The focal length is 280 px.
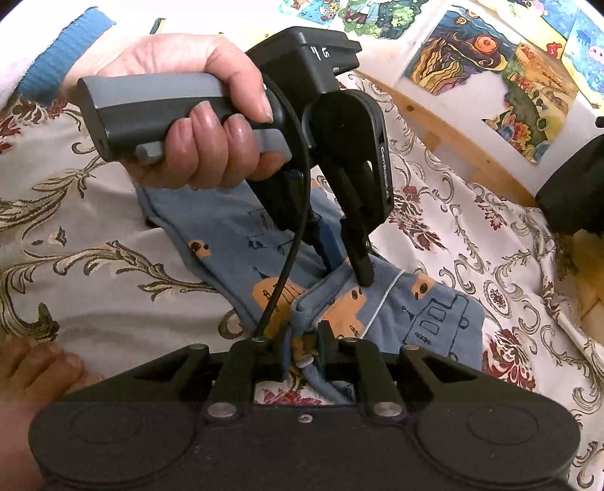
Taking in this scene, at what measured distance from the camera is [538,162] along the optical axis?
64.3 centimetres

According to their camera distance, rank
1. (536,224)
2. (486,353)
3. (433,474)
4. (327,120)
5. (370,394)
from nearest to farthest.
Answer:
(433,474), (370,394), (327,120), (486,353), (536,224)

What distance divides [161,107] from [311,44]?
9.1 centimetres

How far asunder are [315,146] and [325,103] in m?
0.030

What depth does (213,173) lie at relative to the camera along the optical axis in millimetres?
136

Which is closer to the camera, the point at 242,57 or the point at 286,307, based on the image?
the point at 242,57

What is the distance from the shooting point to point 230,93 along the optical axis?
0.124 metres

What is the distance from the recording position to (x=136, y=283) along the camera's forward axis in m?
0.139

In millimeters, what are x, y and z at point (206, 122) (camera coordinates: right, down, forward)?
(-46, -65, 115)

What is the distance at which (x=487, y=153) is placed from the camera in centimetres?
67.5

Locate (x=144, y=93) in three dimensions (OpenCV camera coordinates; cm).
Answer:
(-7.2, -7.6, 9.6)

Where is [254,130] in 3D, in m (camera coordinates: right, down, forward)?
(-0.028, -0.072, 0.144)

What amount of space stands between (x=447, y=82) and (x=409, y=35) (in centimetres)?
20.4

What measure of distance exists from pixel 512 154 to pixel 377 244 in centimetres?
75.5

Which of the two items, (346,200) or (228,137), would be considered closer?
(228,137)

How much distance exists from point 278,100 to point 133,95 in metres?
0.085

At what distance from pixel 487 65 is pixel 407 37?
0.906 ft

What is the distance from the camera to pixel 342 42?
146mm

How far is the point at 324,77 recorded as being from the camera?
0.139 meters

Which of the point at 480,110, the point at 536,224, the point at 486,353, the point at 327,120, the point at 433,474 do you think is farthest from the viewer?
the point at 480,110

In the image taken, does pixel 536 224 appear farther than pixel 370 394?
Yes

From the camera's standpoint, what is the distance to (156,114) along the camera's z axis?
101 mm

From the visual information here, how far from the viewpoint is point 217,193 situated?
0.237 meters
